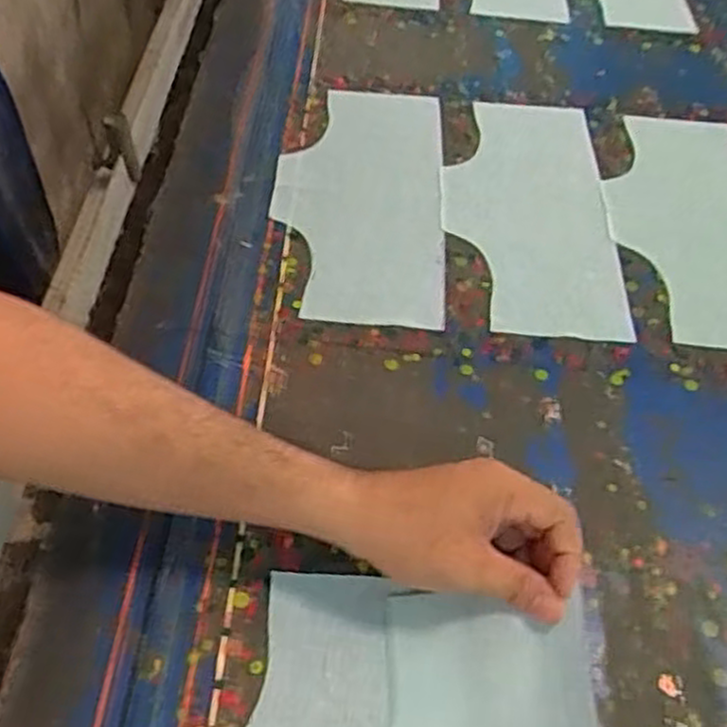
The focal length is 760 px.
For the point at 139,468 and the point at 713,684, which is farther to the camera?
the point at 713,684

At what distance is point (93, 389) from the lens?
38.2cm

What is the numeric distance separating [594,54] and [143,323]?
629 millimetres

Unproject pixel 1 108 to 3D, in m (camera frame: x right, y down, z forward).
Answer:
(-0.583, -0.410, 1.216)

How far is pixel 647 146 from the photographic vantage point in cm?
78.0

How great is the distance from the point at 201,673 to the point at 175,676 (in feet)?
0.046

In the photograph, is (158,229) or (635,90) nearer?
(158,229)

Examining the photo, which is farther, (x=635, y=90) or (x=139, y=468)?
(x=635, y=90)

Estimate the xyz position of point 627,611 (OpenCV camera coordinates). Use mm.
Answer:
(163, 153, 468)

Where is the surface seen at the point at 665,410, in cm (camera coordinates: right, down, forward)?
(22.9, 3.5, 57.2)

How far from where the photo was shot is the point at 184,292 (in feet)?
1.988

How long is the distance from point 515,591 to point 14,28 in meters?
1.434

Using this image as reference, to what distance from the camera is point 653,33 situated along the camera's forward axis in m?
0.930

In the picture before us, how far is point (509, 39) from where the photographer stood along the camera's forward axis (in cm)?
89.4

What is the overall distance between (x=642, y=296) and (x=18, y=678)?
1.747 ft

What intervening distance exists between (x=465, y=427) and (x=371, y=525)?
0.158 meters

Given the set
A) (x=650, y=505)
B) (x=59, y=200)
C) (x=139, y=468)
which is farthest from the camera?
(x=59, y=200)

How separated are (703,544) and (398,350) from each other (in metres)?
0.250

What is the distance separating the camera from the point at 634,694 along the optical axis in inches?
17.19

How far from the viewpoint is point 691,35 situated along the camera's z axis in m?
0.932

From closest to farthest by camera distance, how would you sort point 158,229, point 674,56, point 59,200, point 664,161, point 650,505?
point 650,505, point 158,229, point 664,161, point 674,56, point 59,200

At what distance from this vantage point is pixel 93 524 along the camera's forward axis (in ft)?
1.586

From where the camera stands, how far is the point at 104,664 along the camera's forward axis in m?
0.431
